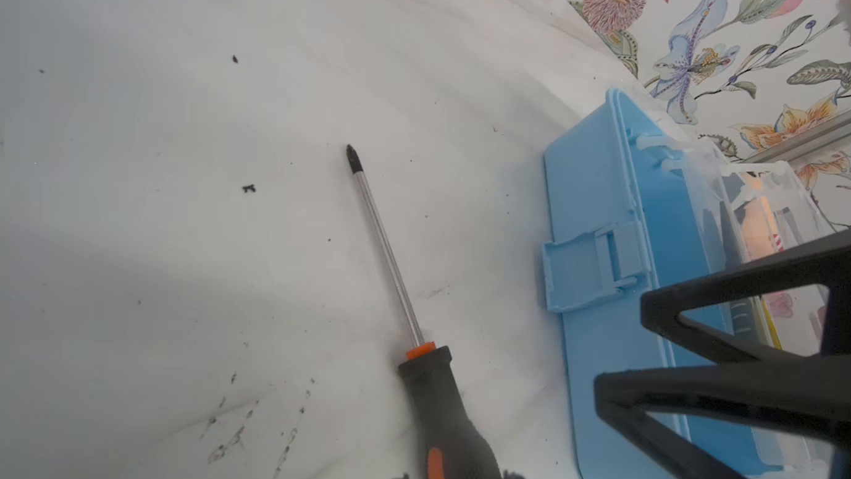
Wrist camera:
Would the blue latch at (594, 266) need a longer hook than the black-handled screwdriver at (462, 465) to pull it in to the camera?
Answer:
yes
Would it be accurate to say the black-handled screwdriver at (462, 465) is farther from the camera than the blue latch at (594, 266)?
Answer:
no
If the picture loses rows of pixels from its bottom, does the black-handled screwdriver at (462, 465) outlast the blue latch at (594, 266)?
Answer:
no
If a cursor moved straight across the picture from left to right, would it pass the black-handled screwdriver at (462, 465) before the blue latch at (594, 266)?
Answer:
yes
Suppose someone mistakenly exchanged the positions of the blue latch at (594, 266) and the black-handled screwdriver at (462, 465). Would the blue latch at (594, 266) end up on the right or left of the black-handled screwdriver at (462, 465) from this camera's view?
Answer:
left
